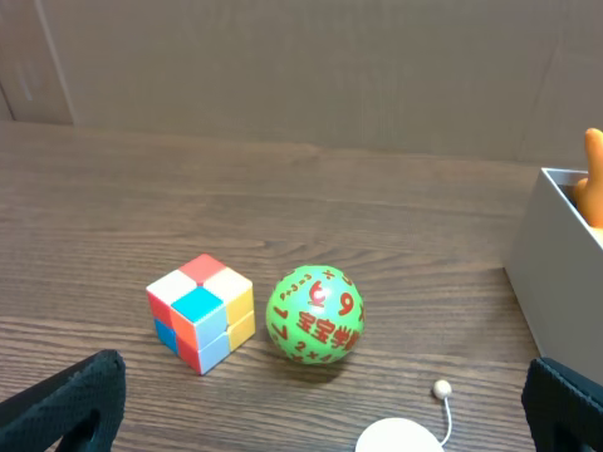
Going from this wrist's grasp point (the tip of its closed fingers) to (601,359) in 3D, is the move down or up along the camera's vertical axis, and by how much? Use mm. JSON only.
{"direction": "down", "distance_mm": 40}

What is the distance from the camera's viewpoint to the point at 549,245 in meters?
0.287

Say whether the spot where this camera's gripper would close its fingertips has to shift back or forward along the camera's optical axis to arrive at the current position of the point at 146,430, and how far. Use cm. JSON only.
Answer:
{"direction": "forward", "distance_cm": 14.7}

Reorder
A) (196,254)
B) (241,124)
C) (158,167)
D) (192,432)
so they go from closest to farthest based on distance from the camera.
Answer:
(192,432)
(196,254)
(158,167)
(241,124)

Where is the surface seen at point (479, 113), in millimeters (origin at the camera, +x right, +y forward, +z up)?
(244, 544, 154)

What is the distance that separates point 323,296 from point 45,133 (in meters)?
0.562

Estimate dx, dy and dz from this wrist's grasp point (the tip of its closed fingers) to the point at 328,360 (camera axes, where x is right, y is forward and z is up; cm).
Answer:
(1.2, 16.2, -5.1)

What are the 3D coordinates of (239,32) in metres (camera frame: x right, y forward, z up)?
(-0.079, 0.527, 0.248)

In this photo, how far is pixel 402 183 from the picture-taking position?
0.506 m

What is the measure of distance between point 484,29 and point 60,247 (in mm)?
526

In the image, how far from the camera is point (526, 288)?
31.6cm

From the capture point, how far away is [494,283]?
13.86 inches

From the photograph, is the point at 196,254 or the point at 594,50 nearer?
the point at 196,254

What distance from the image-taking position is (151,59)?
0.562 m

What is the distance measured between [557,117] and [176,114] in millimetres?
534

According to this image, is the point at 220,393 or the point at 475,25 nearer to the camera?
the point at 220,393

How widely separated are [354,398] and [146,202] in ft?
1.041

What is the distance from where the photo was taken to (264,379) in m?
0.271

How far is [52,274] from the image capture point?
35.7cm

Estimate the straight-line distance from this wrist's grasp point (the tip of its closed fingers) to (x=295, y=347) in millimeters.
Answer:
162

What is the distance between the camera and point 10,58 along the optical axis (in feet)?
1.939

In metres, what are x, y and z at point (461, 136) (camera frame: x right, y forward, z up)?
(0.228, 0.565, 0.128)

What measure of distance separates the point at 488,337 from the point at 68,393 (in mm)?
295

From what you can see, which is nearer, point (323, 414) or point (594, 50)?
point (323, 414)

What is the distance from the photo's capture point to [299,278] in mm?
259

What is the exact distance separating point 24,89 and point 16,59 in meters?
0.042

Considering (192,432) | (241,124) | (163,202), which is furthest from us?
(241,124)
